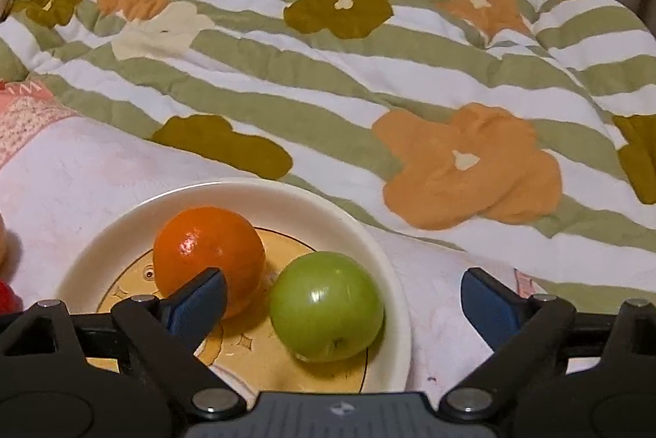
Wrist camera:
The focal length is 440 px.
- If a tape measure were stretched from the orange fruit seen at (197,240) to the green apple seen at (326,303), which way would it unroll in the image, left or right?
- Right.
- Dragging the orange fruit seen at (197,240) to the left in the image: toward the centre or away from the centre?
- Away from the centre.
